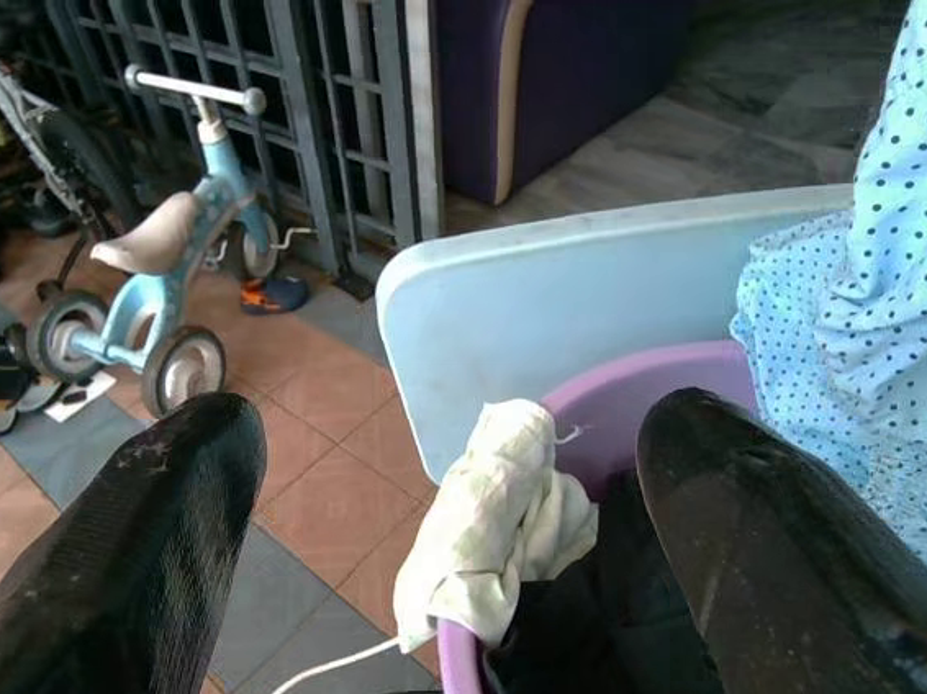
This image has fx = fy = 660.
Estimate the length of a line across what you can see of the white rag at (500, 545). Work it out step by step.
True size ~ 7.5 cm
Edges: (431, 506), (555, 576)
Apparent size = sqrt((555 - 431)**2 + (576 - 506)**2) = 142 px
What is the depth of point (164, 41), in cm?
133.0
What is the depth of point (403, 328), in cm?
39.6
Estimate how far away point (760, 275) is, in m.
0.332
